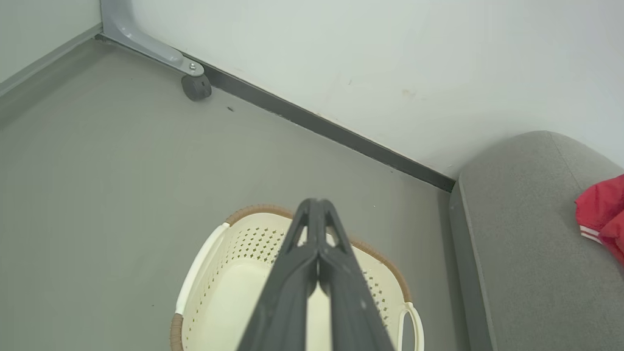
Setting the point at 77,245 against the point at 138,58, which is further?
the point at 138,58

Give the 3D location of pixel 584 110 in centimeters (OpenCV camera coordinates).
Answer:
(59.6, -14.4, 63.1)

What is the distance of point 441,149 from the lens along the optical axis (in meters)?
0.777

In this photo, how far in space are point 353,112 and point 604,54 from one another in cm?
50.1

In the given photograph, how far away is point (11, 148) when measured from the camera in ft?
1.501

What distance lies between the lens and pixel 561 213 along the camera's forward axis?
49.3 cm

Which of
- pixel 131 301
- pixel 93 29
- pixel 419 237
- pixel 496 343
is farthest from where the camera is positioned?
pixel 419 237

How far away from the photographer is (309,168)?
0.711m

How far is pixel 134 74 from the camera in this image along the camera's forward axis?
65.7 centimetres

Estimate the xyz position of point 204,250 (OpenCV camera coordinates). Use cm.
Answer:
(-12.5, 8.7, 33.9)

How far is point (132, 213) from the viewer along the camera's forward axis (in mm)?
483

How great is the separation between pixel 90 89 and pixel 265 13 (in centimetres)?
37.6

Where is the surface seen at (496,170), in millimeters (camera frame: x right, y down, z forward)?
(416, -11, 660)

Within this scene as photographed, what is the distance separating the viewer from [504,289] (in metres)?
0.512

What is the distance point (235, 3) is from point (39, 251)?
54.1 centimetres

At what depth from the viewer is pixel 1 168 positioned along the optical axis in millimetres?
434

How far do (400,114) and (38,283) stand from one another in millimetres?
736

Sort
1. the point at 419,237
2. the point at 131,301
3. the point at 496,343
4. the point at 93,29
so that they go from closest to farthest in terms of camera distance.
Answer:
the point at 131,301, the point at 496,343, the point at 93,29, the point at 419,237

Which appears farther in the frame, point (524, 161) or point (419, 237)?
point (419, 237)

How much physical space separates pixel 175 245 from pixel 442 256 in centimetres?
61.0

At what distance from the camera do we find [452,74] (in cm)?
63.1

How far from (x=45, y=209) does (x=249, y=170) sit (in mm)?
345

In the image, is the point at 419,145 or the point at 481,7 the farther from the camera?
the point at 419,145
